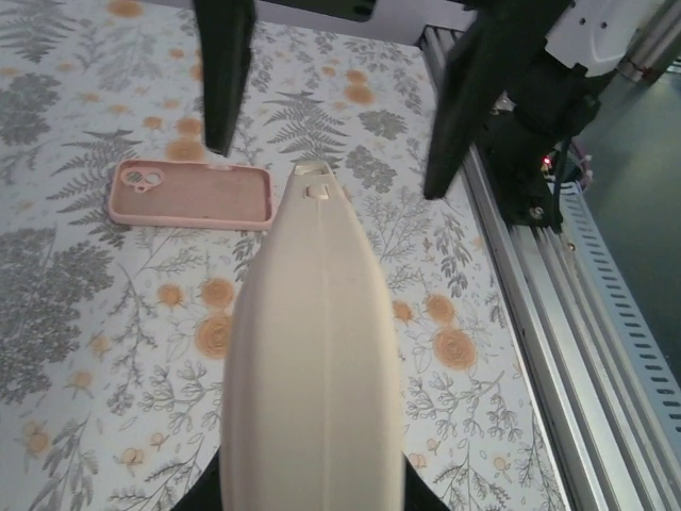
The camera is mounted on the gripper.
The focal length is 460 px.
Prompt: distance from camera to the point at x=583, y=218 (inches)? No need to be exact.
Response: Depth: 22 inches.

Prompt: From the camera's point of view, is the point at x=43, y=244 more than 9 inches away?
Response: yes

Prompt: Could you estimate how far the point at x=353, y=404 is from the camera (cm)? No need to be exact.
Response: Looks like 6 centimeters.

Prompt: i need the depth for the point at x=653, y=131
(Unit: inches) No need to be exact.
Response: About 28 inches from the camera.

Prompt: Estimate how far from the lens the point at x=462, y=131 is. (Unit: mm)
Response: That's 164 millimeters.

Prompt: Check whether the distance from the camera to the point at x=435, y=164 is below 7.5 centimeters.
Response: no

